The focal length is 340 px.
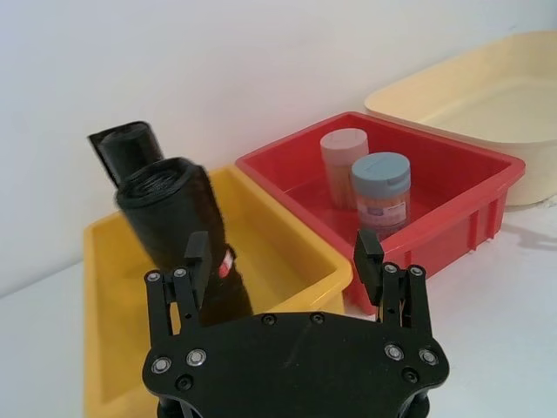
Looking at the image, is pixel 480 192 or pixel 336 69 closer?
pixel 480 192

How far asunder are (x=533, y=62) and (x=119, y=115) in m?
0.65

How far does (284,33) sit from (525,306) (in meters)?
0.40

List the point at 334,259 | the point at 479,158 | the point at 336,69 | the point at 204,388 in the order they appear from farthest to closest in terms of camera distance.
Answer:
the point at 336,69 > the point at 479,158 > the point at 334,259 > the point at 204,388

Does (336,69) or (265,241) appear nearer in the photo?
(265,241)

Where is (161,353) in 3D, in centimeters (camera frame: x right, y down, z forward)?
(-3.7, 4.5, 10.8)

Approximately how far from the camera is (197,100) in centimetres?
41.6

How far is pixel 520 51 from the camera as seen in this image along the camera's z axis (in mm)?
581

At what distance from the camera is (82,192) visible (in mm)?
400

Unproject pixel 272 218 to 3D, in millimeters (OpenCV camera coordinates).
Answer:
(-4, 7, 320)

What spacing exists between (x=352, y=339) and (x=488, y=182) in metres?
0.22

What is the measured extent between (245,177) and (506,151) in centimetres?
24.9

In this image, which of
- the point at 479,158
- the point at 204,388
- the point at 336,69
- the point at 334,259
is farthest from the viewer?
the point at 336,69

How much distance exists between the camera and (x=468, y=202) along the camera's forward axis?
259mm

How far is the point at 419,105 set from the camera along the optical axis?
524mm

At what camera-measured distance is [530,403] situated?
201 millimetres

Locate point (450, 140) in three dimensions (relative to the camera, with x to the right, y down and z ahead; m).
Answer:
(0.172, -0.070, 0.340)

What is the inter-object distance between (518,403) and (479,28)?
2.206 feet

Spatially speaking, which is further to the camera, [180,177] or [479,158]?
[479,158]

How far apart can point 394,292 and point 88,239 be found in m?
0.32

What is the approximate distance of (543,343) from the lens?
227mm

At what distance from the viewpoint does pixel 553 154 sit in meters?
0.29

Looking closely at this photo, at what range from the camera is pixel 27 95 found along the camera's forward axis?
33.3 cm
